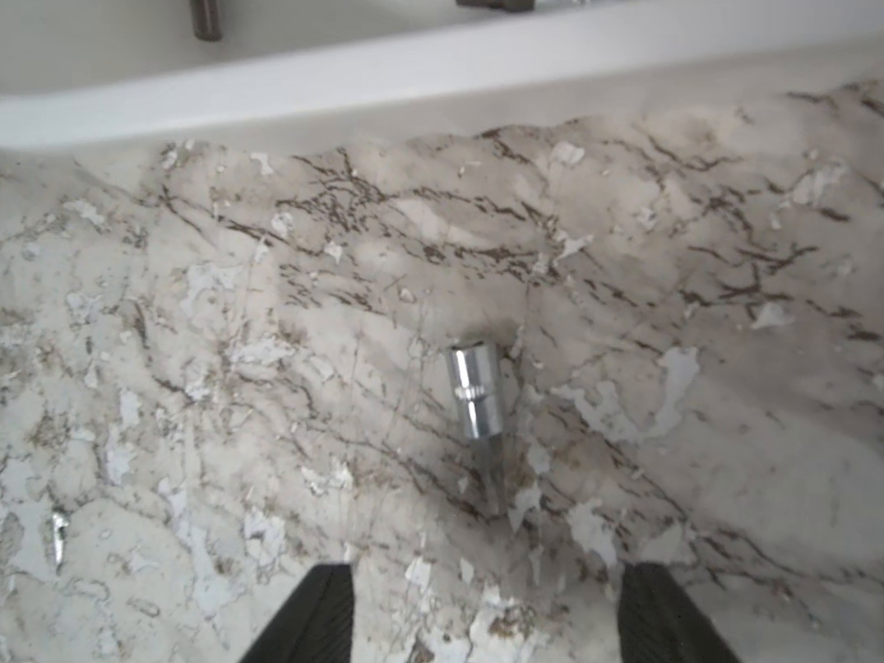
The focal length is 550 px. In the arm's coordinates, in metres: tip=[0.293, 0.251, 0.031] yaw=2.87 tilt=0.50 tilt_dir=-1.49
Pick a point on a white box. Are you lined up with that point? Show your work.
White box: at (275, 86)
Spot straight below the gripper: (495, 539)
Gap right in the picture ≈ -0.013 m
Gap up in the picture ≈ 0.069 m
Picture right, in the arm's axes = (cos(yaw), sin(yaw)) = (cos(2.87), sin(2.87)) = (-0.963, 0.268)
Picture up, in the arm's axes = (-sin(yaw), cos(yaw)) = (-0.268, -0.963)
Move = gap right × picture right + gap up × picture up = -0.013 × (-0.963, 0.268) + 0.069 × (-0.268, -0.963) = (-0.006, -0.070) m
Goal = tip + move = (0.293, 0.251) + (-0.006, -0.070) = (0.287, 0.181) m
Length of the move = √((-0.006)² + (-0.070)²) = 0.070 m
Lined up (within 0.02 m)? 0.070 ≥ 0.02, so no
